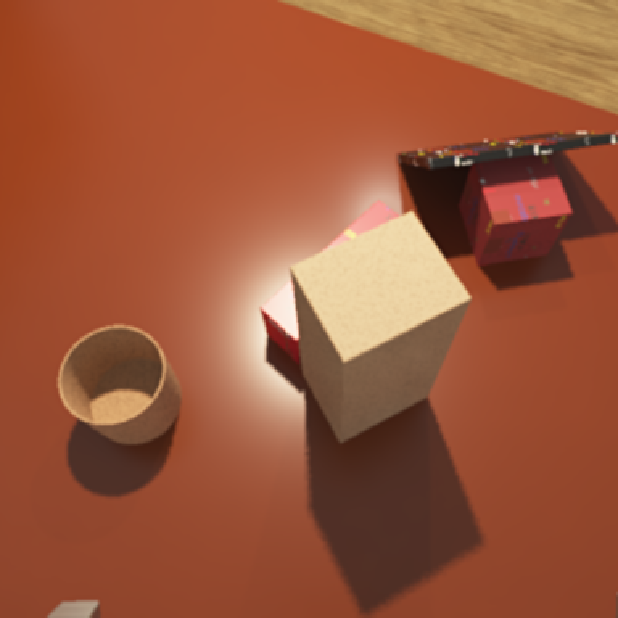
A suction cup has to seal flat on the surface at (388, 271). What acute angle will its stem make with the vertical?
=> 0°
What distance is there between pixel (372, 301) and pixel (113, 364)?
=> 29 cm
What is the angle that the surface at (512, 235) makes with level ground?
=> 90°
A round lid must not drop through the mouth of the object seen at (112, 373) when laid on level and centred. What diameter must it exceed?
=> 8 cm
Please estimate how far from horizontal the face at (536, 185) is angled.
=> 0°
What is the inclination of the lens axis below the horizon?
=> 65°
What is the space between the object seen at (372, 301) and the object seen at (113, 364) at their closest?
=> 11 cm
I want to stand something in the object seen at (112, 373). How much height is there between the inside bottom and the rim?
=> 7 cm
